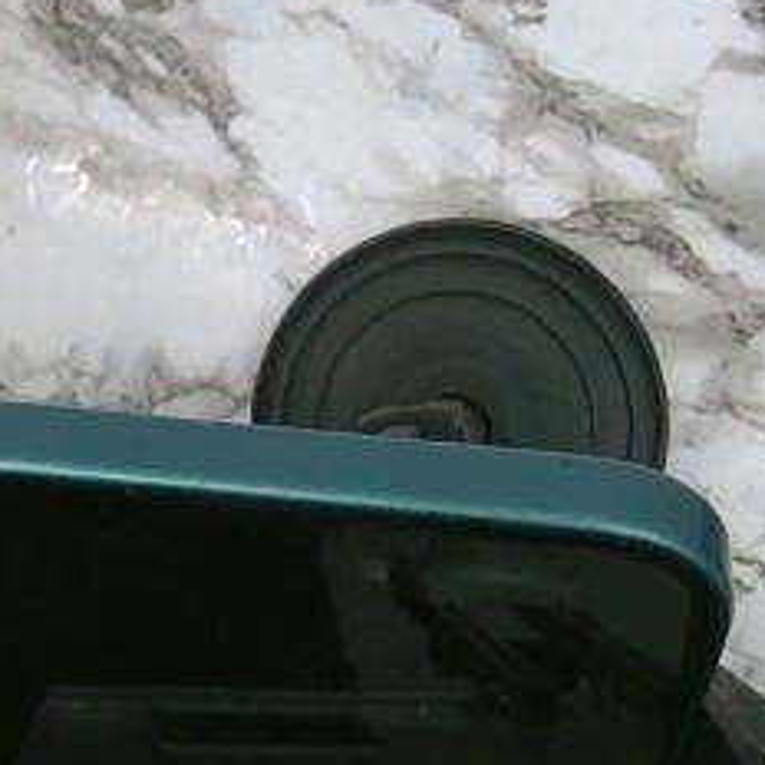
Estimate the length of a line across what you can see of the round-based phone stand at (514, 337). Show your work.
Physical span ≈ 10.0 cm
Endpoints: (286, 313), (654, 353)
Apparent span = √((654 - 286)² + (353 - 313)²) = 370 px
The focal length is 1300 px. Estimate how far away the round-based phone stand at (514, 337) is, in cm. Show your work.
Depth = focal length × physical span / apparent span = 1300 × 10.0 / 370 = 35.1 cm
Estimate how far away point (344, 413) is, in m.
0.349
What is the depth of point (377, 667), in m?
0.116
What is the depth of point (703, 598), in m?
0.103
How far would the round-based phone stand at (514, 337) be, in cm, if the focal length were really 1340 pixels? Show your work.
Depth = focal length × physical span / apparent span = 1340 × 10.0 / 370 = 36.2 cm
